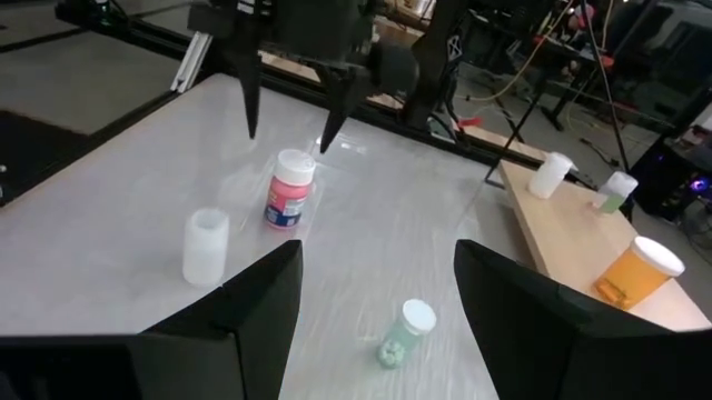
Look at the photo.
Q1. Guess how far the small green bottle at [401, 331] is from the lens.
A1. Close to 26.8 cm.

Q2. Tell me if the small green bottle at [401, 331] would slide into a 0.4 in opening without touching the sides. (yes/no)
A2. No

